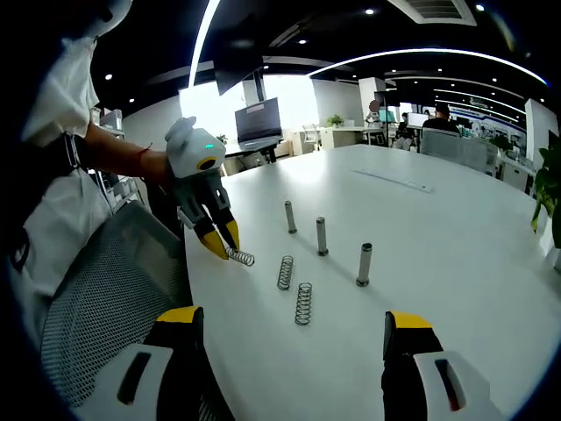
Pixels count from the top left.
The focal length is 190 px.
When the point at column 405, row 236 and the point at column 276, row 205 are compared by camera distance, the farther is the point at column 276, row 205.
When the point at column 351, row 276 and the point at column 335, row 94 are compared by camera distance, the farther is the point at column 335, row 94.
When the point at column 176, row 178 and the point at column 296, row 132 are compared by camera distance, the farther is the point at column 296, row 132.
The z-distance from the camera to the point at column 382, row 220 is 0.320m.
